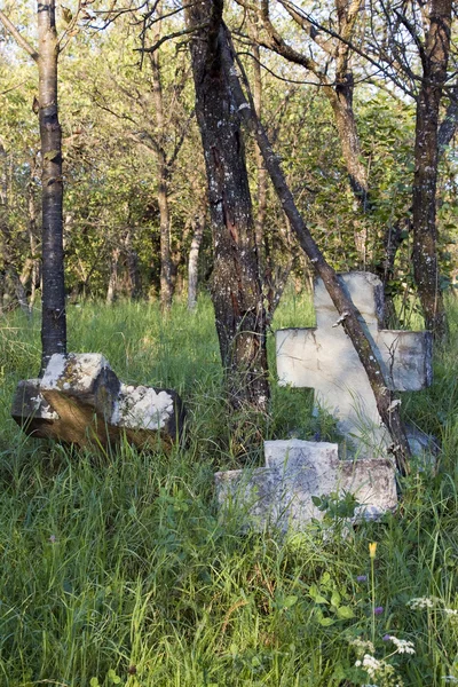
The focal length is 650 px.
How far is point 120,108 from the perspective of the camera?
436 inches

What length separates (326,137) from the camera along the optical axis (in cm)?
1204

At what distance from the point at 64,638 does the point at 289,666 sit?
2.53 feet

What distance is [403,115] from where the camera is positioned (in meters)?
6.98

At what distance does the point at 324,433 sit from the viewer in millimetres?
3709

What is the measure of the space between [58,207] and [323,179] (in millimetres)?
3642

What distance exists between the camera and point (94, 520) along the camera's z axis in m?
2.81

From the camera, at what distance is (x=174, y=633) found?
7.66 ft

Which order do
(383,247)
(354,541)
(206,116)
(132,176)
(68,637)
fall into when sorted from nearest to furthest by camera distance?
(68,637) → (354,541) → (206,116) → (383,247) → (132,176)

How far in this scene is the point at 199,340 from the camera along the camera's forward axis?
20.4 ft

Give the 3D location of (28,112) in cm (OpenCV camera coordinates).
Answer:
(-434, -498, 1400)

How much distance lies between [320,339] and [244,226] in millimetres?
813

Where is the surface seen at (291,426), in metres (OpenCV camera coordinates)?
(0.38, 0.50, 3.93)

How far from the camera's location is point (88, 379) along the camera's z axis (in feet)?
10.3

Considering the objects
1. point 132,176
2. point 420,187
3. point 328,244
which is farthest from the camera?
point 132,176

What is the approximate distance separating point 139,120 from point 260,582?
9.62 m

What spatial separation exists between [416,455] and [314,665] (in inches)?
64.5

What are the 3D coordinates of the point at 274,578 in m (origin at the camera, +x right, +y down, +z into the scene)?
(0.19, 0.97, 2.67)

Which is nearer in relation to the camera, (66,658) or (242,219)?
(66,658)

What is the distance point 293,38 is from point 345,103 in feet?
18.7

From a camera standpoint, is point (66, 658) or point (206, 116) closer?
point (66, 658)

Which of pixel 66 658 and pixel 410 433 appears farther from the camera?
pixel 410 433

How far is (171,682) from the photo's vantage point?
2.10m
